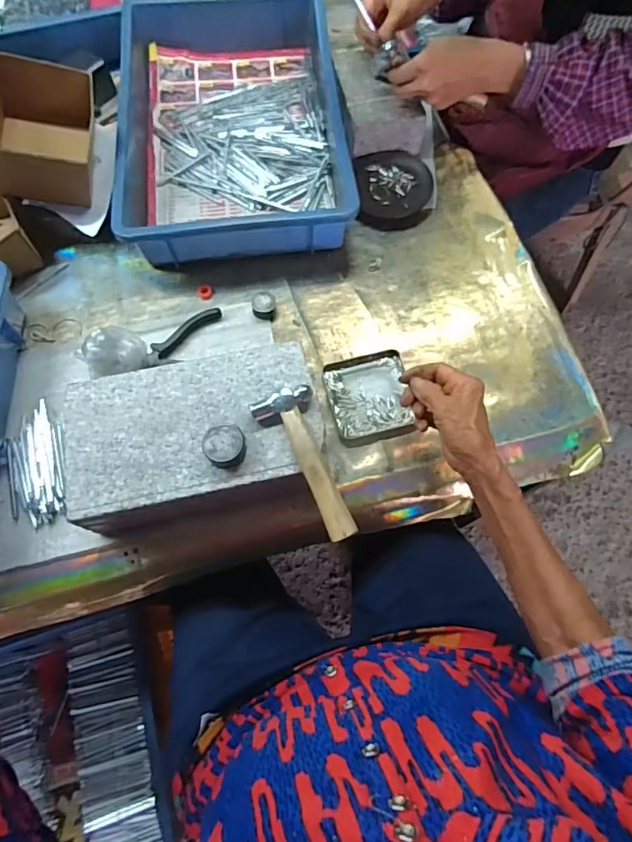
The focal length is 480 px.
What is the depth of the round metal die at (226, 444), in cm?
44.3
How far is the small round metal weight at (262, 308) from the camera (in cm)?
58.5
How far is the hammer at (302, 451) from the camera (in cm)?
43.7
